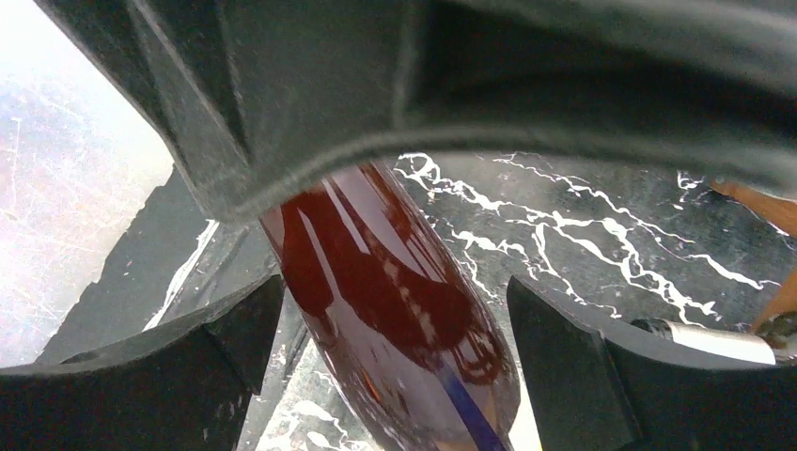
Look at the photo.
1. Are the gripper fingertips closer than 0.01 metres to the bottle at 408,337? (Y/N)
N
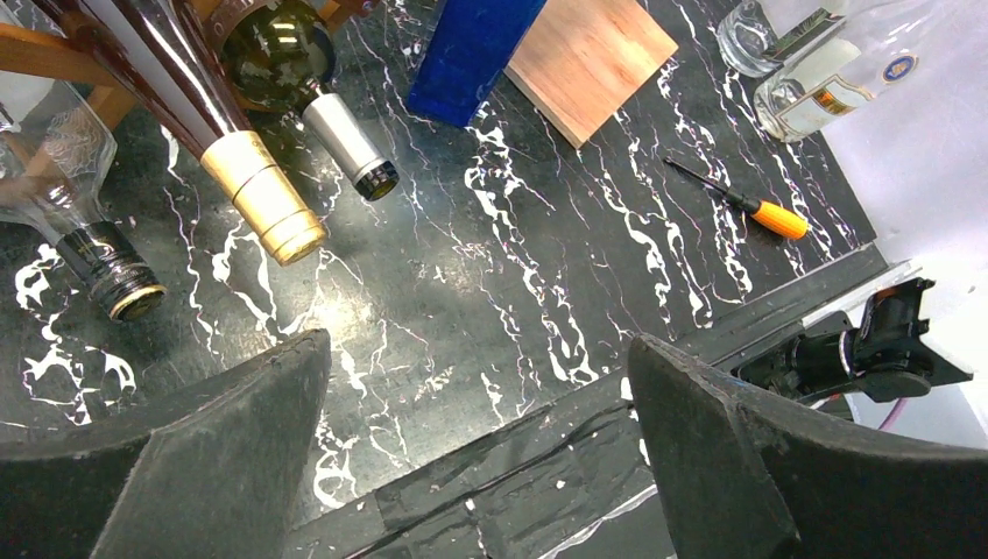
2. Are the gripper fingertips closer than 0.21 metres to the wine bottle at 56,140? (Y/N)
N
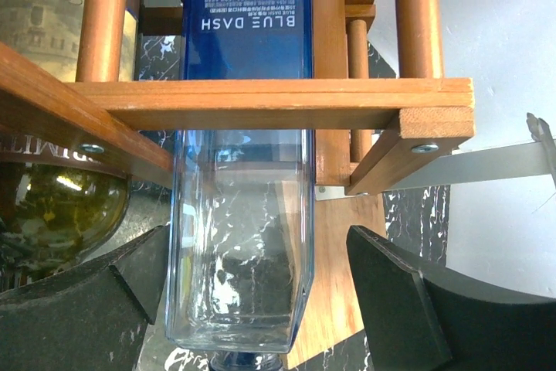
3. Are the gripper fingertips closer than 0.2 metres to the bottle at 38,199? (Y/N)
Y
